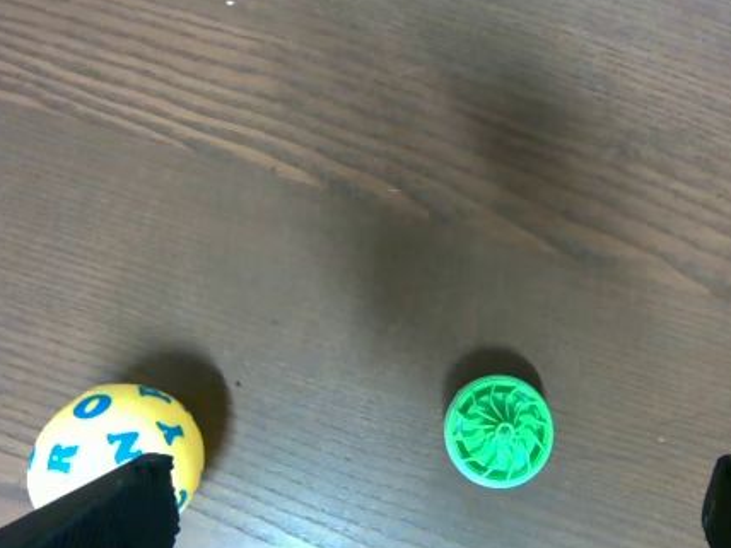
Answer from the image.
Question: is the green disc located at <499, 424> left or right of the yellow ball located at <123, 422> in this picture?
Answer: right

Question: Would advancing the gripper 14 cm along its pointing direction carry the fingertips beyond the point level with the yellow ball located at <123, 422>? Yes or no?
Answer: yes

